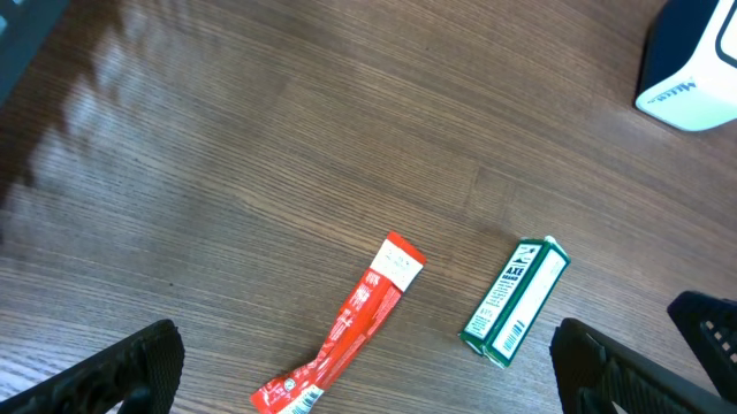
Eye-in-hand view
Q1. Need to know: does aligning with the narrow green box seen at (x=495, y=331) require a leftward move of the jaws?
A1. no

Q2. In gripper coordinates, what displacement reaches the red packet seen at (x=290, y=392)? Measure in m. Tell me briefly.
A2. It's 0.050 metres left, 0.138 metres down and 0.091 metres forward.

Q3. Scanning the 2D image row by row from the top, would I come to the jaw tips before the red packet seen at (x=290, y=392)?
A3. Yes.

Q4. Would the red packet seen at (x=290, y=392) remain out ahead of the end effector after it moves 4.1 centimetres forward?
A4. yes

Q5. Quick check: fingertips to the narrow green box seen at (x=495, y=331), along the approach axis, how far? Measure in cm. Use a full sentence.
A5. The gripper's remaining advance to be level with the narrow green box seen at (x=495, y=331) is 12.1 centimetres.

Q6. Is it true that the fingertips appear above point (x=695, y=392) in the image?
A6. Yes.

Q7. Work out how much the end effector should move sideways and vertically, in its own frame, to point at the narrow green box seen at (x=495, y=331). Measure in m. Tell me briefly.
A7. You'd move 0.087 metres right and 0.115 metres down.

